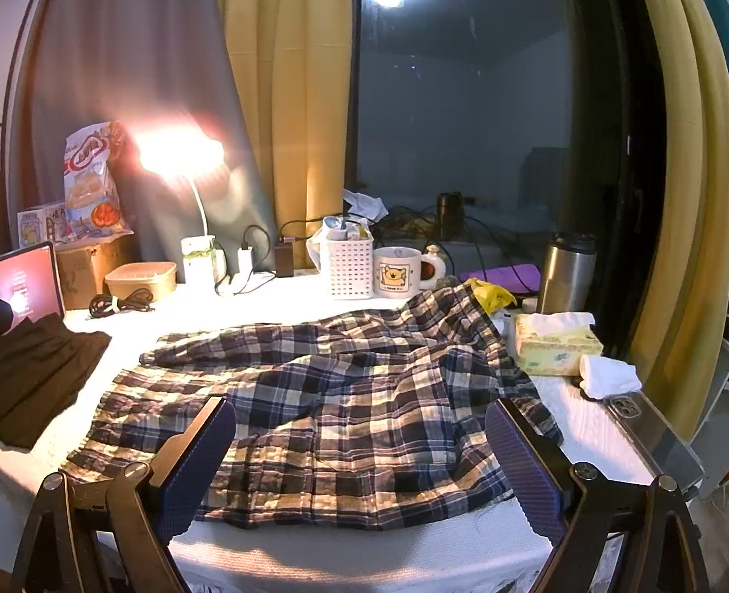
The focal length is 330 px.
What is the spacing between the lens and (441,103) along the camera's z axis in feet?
2.39

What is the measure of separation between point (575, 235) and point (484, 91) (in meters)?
0.57

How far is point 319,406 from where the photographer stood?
314mm

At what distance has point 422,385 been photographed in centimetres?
30.8

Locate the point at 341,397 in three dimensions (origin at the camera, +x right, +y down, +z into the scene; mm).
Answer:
(-24, 104, 328)

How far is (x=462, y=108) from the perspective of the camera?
29.27 inches

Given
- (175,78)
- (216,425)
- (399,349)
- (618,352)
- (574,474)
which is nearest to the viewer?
(574,474)

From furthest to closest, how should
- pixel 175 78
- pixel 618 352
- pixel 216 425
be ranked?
1. pixel 618 352
2. pixel 175 78
3. pixel 216 425

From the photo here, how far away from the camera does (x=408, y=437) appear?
0.26 metres

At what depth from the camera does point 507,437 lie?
0.296 feet

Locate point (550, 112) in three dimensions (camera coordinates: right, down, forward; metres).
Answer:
(0.570, -0.575, 0.781)

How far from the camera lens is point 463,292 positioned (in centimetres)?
44.5

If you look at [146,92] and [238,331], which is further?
[146,92]

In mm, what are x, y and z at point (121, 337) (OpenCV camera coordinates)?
(-416, 65, 448)

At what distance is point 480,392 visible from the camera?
12.06 inches

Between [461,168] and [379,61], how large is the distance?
35.9 cm

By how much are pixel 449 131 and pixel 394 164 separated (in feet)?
0.58

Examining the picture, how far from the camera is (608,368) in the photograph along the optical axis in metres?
0.32

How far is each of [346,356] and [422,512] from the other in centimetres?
20.1

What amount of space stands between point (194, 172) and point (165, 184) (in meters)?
0.09

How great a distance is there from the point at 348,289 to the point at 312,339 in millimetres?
210

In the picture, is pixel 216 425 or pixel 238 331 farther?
pixel 238 331

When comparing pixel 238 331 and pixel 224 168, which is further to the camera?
pixel 224 168
